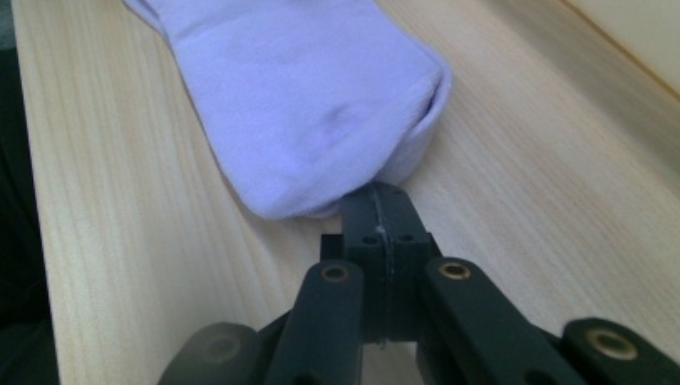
In camera coordinates, point (578, 136) has a depth of 12 centimeters.
The distance of point (103, 240) from point (608, 25) is about 19 centimeters.
The camera is separated from point (419, 313) by 7 centimeters.
Relative to the camera, point (121, 164) is deeper than point (555, 218) by 2 centimeters.
